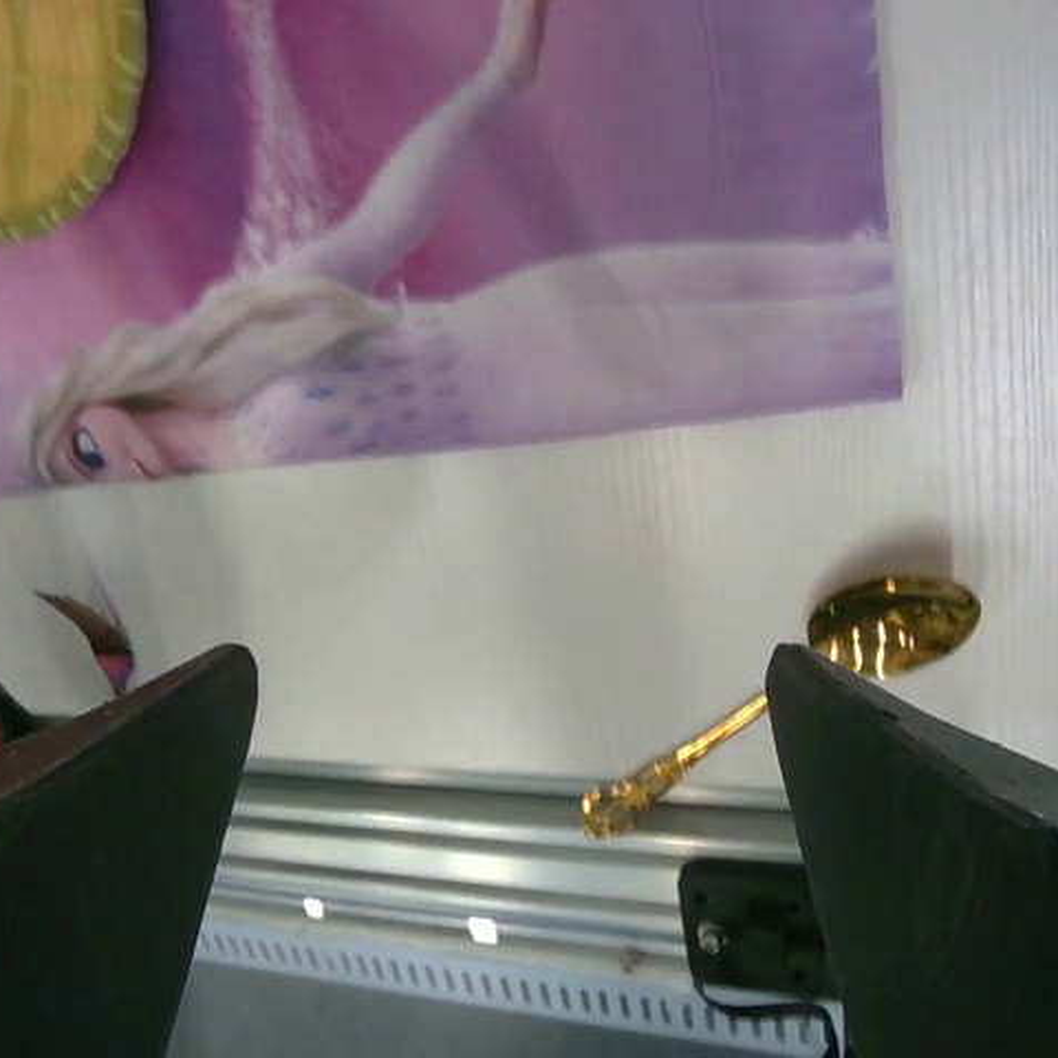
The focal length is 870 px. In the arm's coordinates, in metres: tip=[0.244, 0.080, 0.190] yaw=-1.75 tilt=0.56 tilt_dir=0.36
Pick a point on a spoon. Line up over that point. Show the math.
Spoon: at (891, 627)
Where the gripper would land: (667, 410)
Error right in the picture ≈ 0.084 m
Error up in the picture ≈ -0.064 m
Picture right, in the arm's axes = (cos(yaw), sin(yaw)) = (cos(-1.75), sin(-1.75)) = (-0.178, -0.984)
Picture up, in the arm's axes = (-sin(yaw), cos(yaw)) = (0.984, -0.178)
Move = error right × picture right + error up × picture up = 0.084 × (-0.178, -0.984) + (-0.064) × (0.984, -0.178) = (-0.078, -0.071) m
Goal = tip + move = (0.244, 0.080) + (-0.078, -0.071) = (0.166, 0.009) m
Distance to move = √((-0.078)² + (-0.071)²) = 0.105 m
Lined up before moving (within 0.02 m)? 0.105 ≥ 0.02, so no
